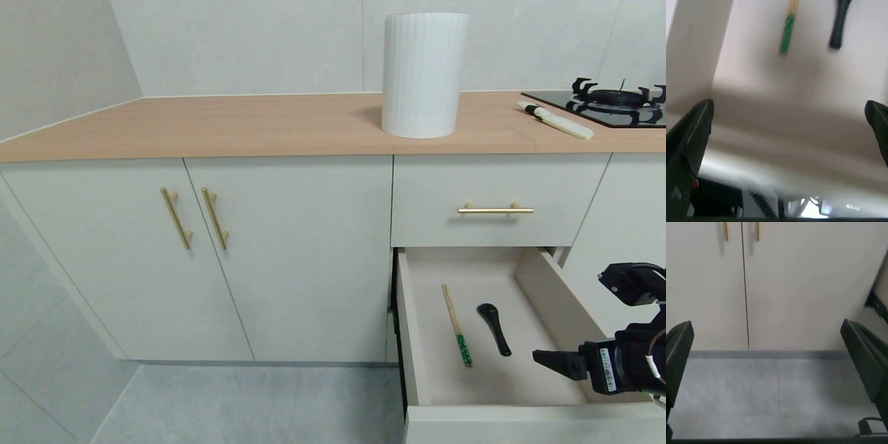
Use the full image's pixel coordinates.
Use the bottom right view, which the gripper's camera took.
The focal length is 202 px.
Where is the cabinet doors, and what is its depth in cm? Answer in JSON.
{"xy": [803, 284], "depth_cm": 64.6}
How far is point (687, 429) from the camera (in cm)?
75.3
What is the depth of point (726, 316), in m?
0.751
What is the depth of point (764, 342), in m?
0.847
